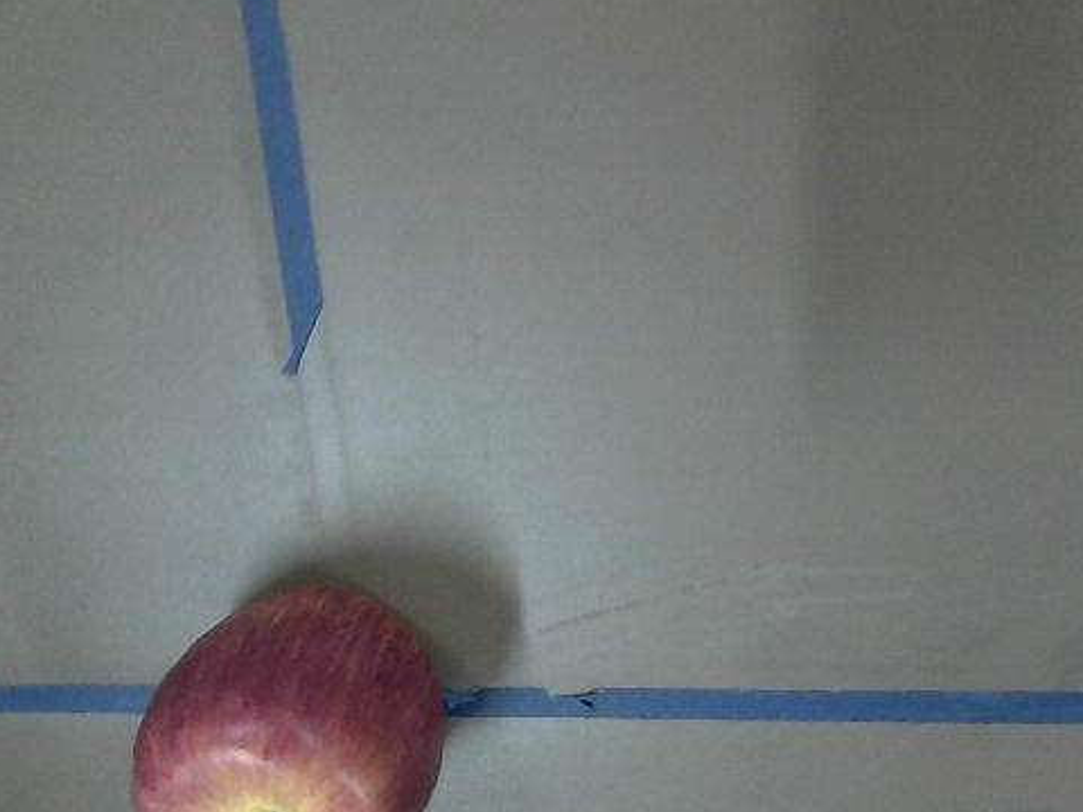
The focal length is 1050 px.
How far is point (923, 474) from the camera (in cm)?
25.0
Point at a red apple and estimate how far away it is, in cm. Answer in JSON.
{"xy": [296, 722], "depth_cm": 24.0}
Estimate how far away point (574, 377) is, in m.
0.252
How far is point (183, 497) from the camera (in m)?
0.276
